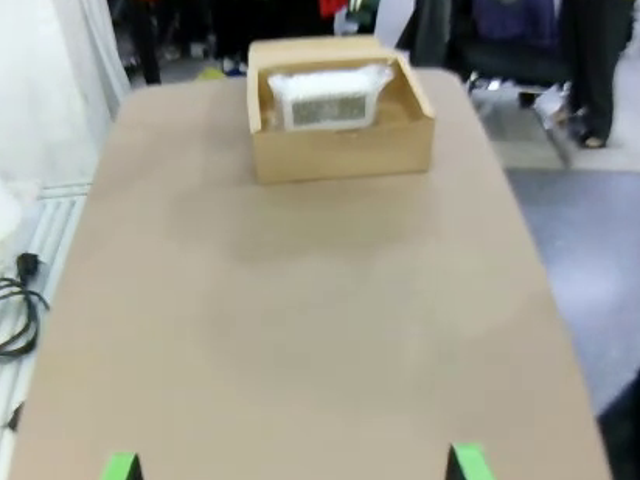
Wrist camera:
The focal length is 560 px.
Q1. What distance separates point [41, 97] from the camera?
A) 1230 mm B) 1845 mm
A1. B

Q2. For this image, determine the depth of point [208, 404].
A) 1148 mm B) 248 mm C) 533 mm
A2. C

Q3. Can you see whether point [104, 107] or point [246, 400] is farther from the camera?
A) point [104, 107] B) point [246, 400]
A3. A

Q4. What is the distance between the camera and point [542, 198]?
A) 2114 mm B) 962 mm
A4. A

